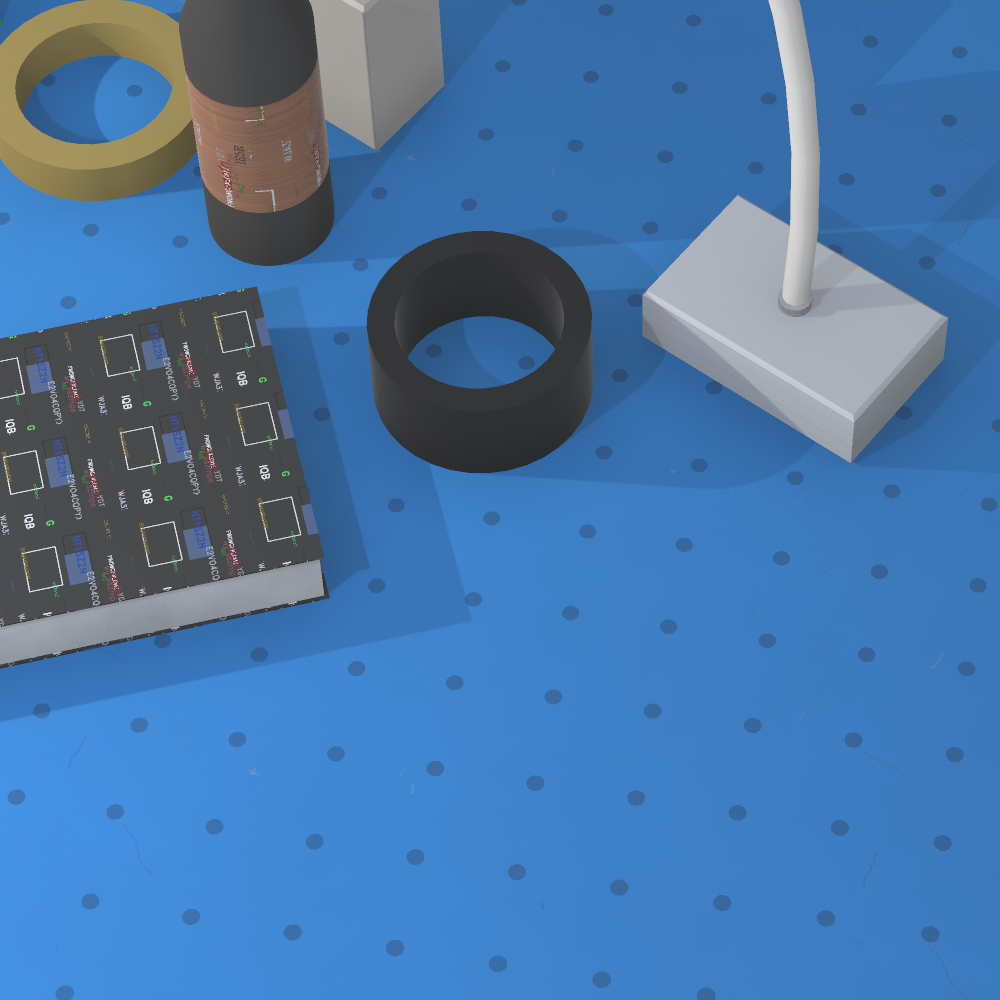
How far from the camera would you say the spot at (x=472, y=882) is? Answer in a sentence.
By my estimate, the spot at (x=472, y=882) is 5.2 feet from the camera.
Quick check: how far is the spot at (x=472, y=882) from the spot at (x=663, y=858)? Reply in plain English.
Straight-line distance, the spot at (x=472, y=882) to the spot at (x=663, y=858): 0.3 feet.
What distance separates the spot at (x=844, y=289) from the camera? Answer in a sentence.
The scene depth at the spot at (x=844, y=289) is 5.6 feet.
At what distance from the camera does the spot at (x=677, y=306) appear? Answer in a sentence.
From the viewpoint of this photo, the spot at (x=677, y=306) is 5.6 feet away.
